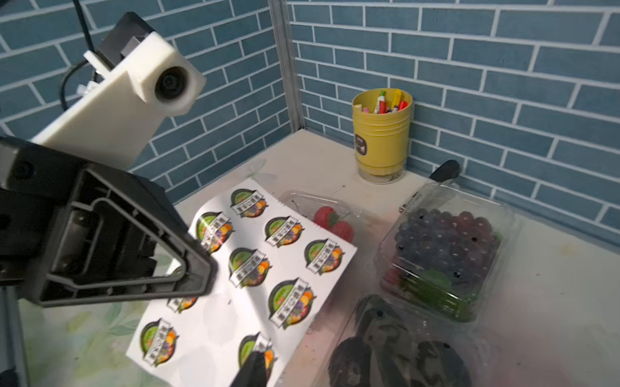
> how far the point at 122,162 from the point at 555,285
Use inches. Roughly is fine. Reply in plain English.
Looks like 21 in.
> Tell me how far into the scene the point at 279,328 sits, measured from the camera. Use inches. Roughly is fine. Reply in plain English.
I'd say 5 in.
> please estimate depth for the point at 304,167
Use inches. Roughly is fine. Reply in plain English.
29 in or so.
> Which of these two is further from the camera: the point at 67,56, the point at 494,367? Reply in plain English.
The point at 67,56, by depth.
> The point at 555,285 is how far from the camera (inches)? Roughly is fine. Reply in plain English.
Maybe 17 in.
